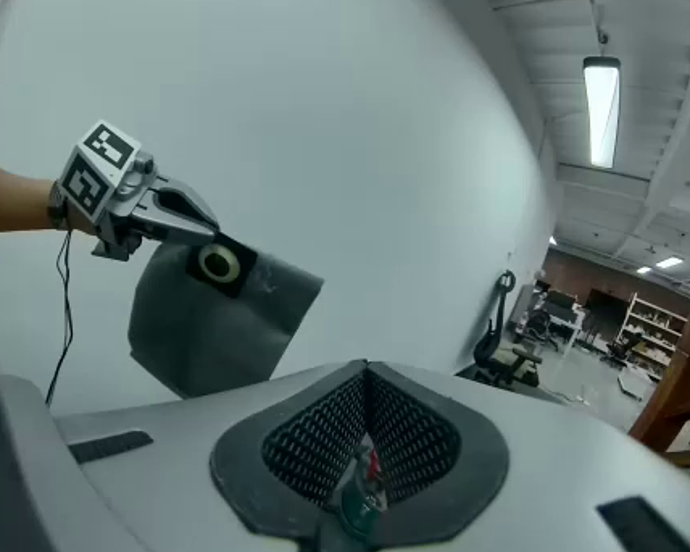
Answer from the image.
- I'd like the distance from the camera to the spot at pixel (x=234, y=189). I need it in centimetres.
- Close to 57.5 centimetres.
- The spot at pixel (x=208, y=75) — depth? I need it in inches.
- 16.3 inches from the camera.
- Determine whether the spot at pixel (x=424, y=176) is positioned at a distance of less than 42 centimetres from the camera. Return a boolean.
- false
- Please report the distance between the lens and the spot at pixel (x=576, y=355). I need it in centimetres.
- 377.6 centimetres or so.
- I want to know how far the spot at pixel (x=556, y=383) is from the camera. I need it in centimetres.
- Approximately 291.3 centimetres.
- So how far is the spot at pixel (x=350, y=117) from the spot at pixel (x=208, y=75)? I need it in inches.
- About 16.0 inches.
